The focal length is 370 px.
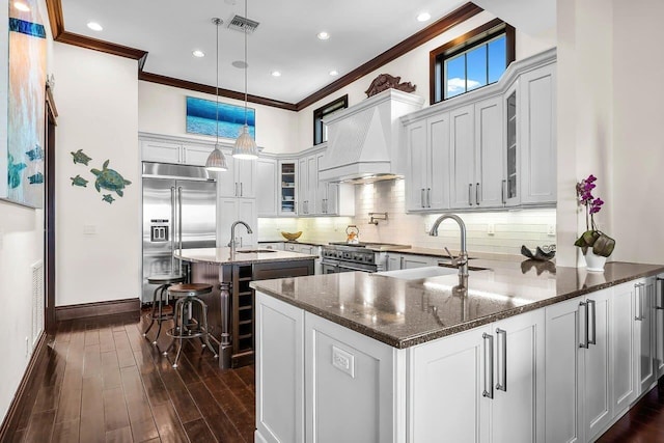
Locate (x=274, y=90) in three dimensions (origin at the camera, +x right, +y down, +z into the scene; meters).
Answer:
(-1.02, -2.31, 6.56)

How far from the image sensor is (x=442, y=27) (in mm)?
4398

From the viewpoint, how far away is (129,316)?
4.68 metres

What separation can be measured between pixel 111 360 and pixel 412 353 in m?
3.10

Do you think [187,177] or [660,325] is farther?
[187,177]

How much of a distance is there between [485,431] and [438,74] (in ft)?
13.9

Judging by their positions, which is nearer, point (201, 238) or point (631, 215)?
point (631, 215)

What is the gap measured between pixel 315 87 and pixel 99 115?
3345 mm

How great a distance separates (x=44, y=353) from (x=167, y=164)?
2974mm

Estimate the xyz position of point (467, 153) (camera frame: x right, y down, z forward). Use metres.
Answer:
(1.44, -0.73, 3.95)

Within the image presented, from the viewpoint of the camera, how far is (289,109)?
730 cm

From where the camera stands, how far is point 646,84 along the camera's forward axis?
287cm

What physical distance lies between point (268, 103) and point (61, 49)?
323 cm

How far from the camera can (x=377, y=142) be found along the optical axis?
469 cm

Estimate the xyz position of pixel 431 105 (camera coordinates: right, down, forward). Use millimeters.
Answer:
(1205, -1414, 4516)

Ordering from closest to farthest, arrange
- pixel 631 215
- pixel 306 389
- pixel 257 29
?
pixel 306 389 → pixel 631 215 → pixel 257 29

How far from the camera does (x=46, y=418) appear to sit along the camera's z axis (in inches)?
88.5

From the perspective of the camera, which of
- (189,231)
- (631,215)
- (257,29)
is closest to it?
(631,215)

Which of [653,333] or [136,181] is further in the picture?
[136,181]

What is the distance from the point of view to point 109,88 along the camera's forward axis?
4.80 meters

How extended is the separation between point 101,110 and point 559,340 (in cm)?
539

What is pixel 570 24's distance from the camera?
8.68 feet

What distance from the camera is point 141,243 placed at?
17.0 ft
